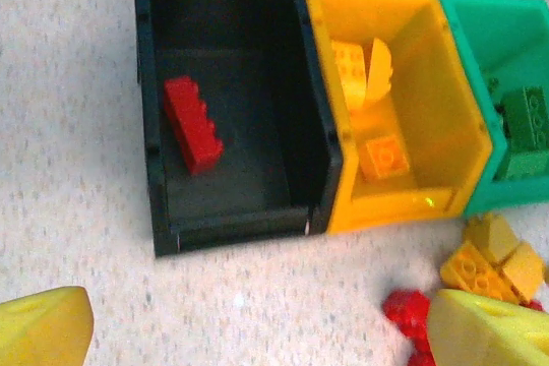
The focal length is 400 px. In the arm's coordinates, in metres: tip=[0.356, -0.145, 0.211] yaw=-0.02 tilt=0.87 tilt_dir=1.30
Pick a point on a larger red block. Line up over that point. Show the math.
Larger red block: pixel (202, 149)
Spot straight below the gripper: (179, 312)
Error right in the image ≈ 0.005 m
Error up in the image ≈ 0.106 m
Image right, in the arm's axes = (cos(yaw), sin(yaw)) = (cos(-0.02), sin(-0.02)) = (1.000, -0.020)
Image up, in the arm's axes = (-sin(yaw), cos(yaw)) = (0.020, 1.000)
Move = error right × image right + error up × image up = 0.005 × (1.000, -0.020) + 0.106 × (0.020, 1.000) = (0.007, 0.106) m
Goal = tip + move = (0.356, -0.145) + (0.007, 0.106) = (0.363, -0.039) m
Distance to move = √(0.007² + 0.106²) = 0.106 m
Lined up before the move (within 0.02 m)? 0.106 ≥ 0.02, so no
